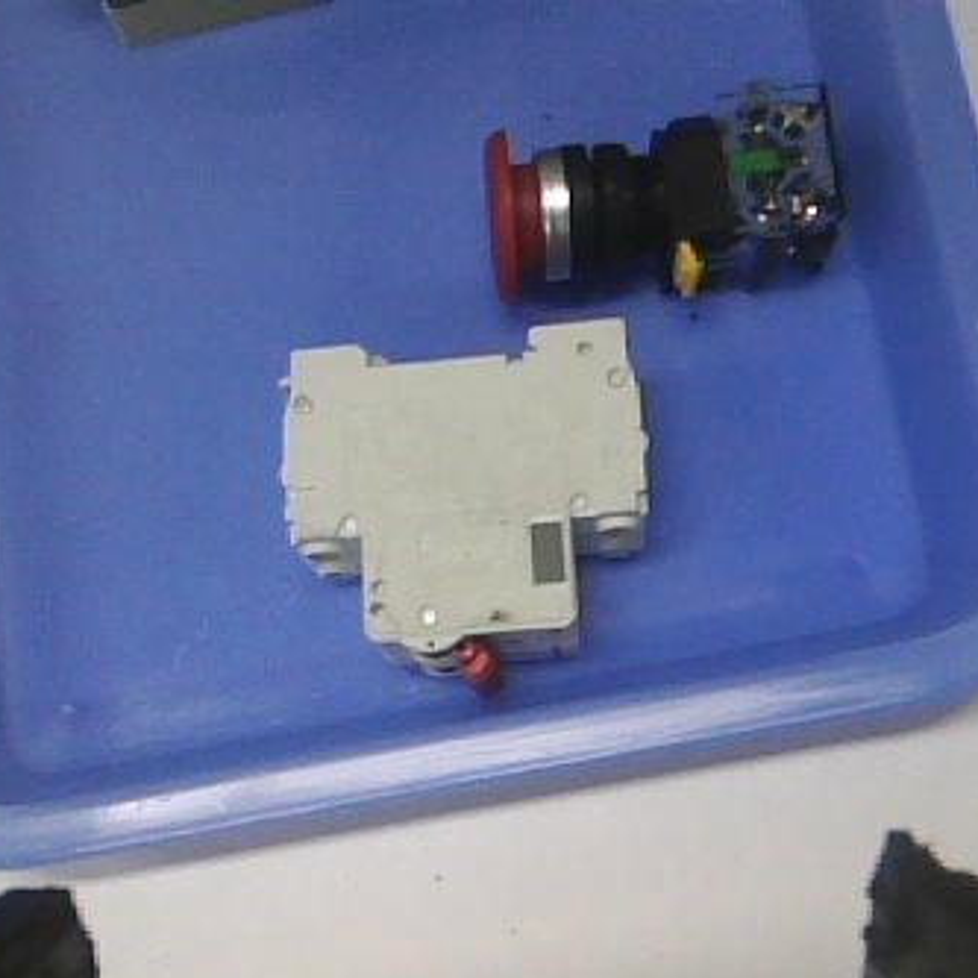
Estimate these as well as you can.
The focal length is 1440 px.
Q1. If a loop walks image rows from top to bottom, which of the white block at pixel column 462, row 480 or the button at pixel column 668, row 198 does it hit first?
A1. the button

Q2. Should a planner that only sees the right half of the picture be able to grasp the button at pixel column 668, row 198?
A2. yes

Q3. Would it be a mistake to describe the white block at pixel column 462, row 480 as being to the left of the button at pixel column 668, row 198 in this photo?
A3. no

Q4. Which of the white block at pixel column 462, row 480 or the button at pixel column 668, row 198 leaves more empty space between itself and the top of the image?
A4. the white block

